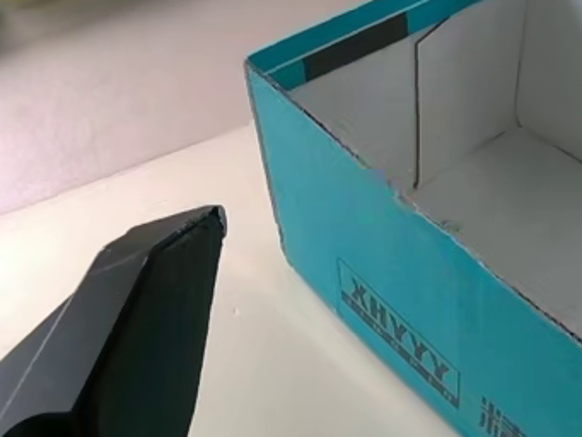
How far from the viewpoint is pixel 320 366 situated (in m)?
0.22

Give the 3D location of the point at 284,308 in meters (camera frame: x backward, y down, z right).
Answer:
(-0.241, 0.032, -0.002)

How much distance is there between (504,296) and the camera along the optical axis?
0.446 ft

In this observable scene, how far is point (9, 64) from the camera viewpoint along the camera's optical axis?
0.39 m

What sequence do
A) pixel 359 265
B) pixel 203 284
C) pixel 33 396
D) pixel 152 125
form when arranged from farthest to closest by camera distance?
pixel 152 125 > pixel 359 265 > pixel 203 284 > pixel 33 396

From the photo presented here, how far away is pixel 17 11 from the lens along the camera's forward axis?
432 millimetres

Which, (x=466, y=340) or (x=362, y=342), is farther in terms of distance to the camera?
(x=362, y=342)

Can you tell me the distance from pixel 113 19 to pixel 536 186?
274 millimetres

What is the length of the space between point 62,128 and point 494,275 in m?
0.26

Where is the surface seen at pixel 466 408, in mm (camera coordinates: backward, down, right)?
(-182, 53, 49)

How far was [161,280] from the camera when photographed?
0.08 m

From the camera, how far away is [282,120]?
0.19m

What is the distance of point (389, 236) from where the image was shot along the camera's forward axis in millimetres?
167

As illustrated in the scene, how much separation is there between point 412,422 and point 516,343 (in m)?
0.07

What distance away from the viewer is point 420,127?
0.25m

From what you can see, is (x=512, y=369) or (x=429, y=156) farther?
(x=429, y=156)

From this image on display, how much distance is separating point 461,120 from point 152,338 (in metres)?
0.21

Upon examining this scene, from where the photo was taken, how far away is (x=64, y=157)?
324 mm

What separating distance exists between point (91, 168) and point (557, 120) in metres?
0.21

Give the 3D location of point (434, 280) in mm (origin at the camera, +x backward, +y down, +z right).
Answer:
(-160, 15, 35)

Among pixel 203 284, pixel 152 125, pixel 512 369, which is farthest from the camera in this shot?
pixel 152 125

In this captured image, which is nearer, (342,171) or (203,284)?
(203,284)

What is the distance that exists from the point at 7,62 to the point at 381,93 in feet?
0.82
